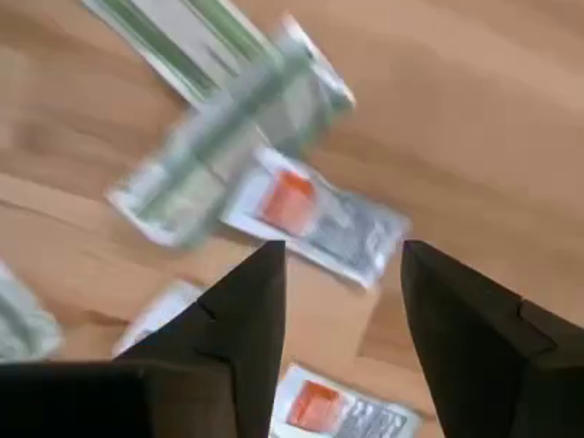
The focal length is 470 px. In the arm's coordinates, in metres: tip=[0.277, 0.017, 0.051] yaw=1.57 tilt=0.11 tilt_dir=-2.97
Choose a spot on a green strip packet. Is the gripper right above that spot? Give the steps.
Green strip packet: pixel (286, 99)
Spot straight below the gripper: (338, 182)
Offset right in the picture ≈ -0.019 m
Offset up in the picture ≈ 0.031 m
Picture right, in the arm's axes = (cos(yaw), sin(yaw)) = (cos(1.57), sin(1.57)) = (0.001, 1.000)
Picture up, in the arm's axes = (-sin(yaw), cos(yaw)) = (-1.000, 0.001)
Move = offset right × picture right + offset up × picture up = -0.019 × (0.001, 1.000) + 0.031 × (-1.000, 0.001) = (-0.031, -0.019) m
Target = tip + move = (0.277, 0.017) + (-0.031, -0.019) = (0.246, -0.002) m
Length of the move = √((-0.031)² + (-0.019)²) = 0.036 m
Lined up (within 0.02 m)? 0.036 ≥ 0.02, so no
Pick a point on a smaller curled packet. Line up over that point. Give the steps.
Smaller curled packet: pixel (344, 229)
Spot straight below the gripper: (338, 182)
Offset right in the picture ≈ 0.003 m
Offset up in the picture ≈ -0.018 m
Picture right, in the arm's axes = (cos(yaw), sin(yaw)) = (cos(1.57), sin(1.57)) = (0.001, 1.000)
Picture up, in the arm's axes = (-sin(yaw), cos(yaw)) = (-1.000, 0.001)
Move = offset right × picture right + offset up × picture up = 0.003 × (0.001, 1.000) + (-0.018) × (-1.000, 0.001) = (0.018, 0.003) m
Target = tip + move = (0.277, 0.017) + (0.018, 0.003) = (0.295, 0.020) m
Length of the move = √(0.018² + 0.003²) = 0.018 m
Lined up to begin with (within 0.02 m)? 0.018 < 0.02, so yes
